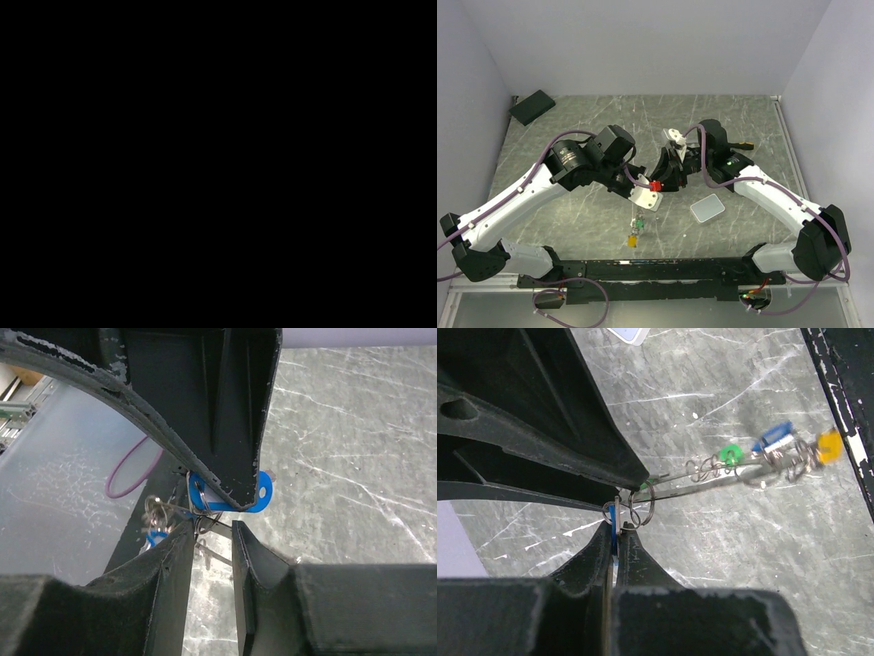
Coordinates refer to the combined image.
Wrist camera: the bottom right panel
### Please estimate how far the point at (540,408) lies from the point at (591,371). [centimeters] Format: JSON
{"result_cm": 33.4}

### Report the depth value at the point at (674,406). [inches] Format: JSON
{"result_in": 15.1}

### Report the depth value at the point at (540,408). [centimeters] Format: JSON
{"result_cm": 10.8}

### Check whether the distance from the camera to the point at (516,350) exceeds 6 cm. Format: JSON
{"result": true}

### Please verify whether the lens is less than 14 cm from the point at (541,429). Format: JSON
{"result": true}

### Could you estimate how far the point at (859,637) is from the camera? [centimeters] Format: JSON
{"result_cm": 38.2}

